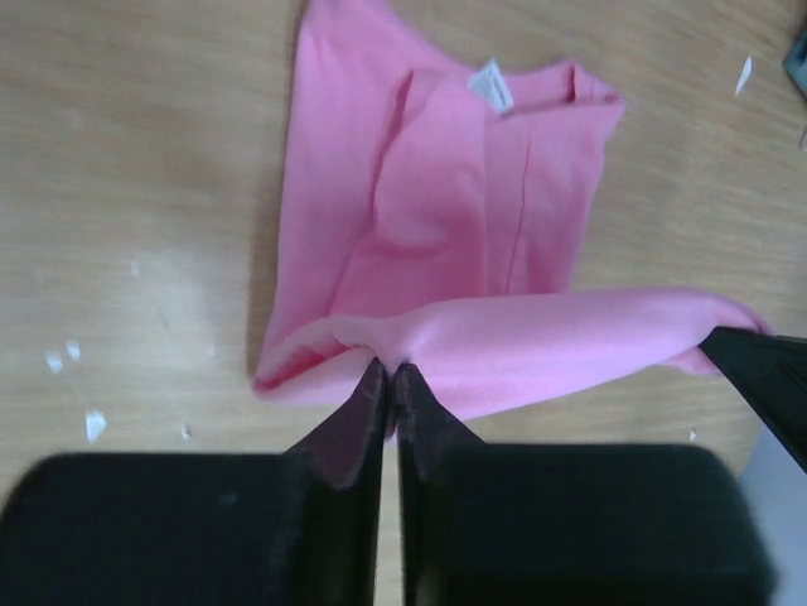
Please report the left/right offset of the pink cloth at (435, 211) from the gripper. right: 2.4 centimetres
What distance along the pointing axis separates the jaws from the small white tag at (486, 82)? 21.2 centimetres
How far off is the pink cloth at (435, 211) from whoever took this picture? 30.7 centimetres
The small white tag at (486, 82), left of the hand or right of it? right
